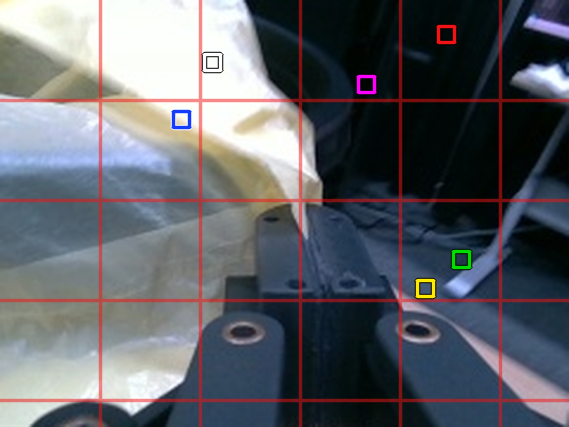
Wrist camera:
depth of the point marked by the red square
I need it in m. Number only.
2.06
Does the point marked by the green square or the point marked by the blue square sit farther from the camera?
point marked by the green square
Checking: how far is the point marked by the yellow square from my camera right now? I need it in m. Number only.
1.82
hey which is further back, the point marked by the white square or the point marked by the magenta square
point marked by the magenta square
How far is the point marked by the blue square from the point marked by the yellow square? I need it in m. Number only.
1.80
